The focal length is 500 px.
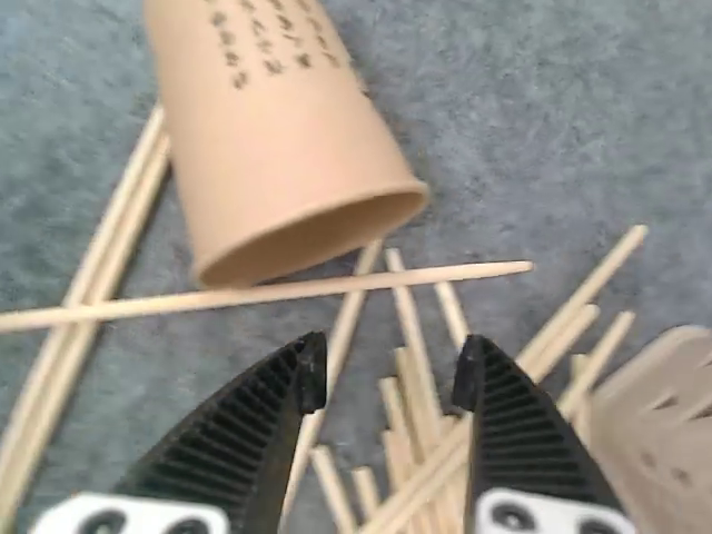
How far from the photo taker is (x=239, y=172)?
0.434 ft

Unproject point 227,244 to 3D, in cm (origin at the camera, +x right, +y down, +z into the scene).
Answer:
(-3.6, -0.6, 13.1)

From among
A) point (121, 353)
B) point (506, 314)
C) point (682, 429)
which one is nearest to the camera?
point (682, 429)

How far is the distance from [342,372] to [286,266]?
45 millimetres

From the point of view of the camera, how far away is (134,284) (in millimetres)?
180

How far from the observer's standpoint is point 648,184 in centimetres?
21.1

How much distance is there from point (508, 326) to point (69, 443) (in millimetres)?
165

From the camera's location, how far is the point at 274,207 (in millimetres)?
128

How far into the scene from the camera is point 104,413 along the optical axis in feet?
0.57

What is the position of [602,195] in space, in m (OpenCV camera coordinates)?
(0.097, -0.030, 0.208)

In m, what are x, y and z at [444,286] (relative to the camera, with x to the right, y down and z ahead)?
(0.030, 0.007, 0.193)

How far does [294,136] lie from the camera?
133 mm

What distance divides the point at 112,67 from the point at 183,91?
2.27 inches

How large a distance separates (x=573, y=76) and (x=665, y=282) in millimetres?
94

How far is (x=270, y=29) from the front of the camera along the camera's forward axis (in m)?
0.14

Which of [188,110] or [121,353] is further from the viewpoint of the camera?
[121,353]

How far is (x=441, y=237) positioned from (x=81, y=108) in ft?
0.46

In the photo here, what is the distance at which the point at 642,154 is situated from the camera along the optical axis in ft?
0.69

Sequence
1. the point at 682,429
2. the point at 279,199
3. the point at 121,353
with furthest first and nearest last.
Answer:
the point at 121,353, the point at 682,429, the point at 279,199

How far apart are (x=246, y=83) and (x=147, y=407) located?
0.381ft

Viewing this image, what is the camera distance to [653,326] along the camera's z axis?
0.682ft

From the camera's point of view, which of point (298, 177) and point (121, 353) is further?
point (121, 353)

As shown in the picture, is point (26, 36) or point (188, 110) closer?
point (188, 110)
